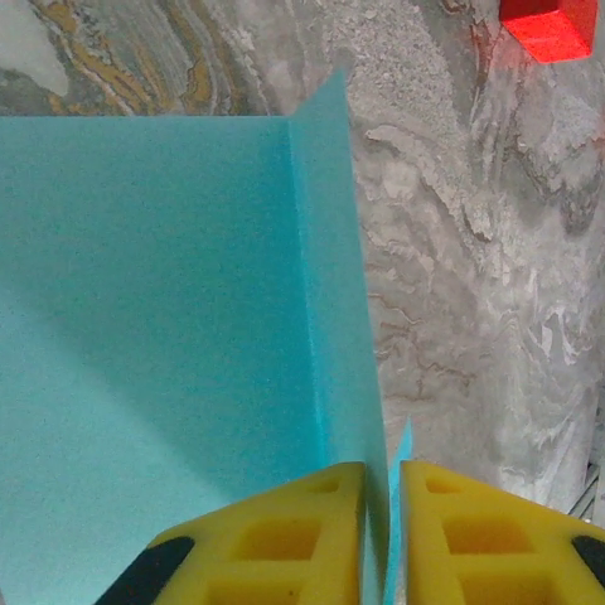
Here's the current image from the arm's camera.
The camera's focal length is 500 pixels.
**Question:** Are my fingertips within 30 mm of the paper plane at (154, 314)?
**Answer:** No.

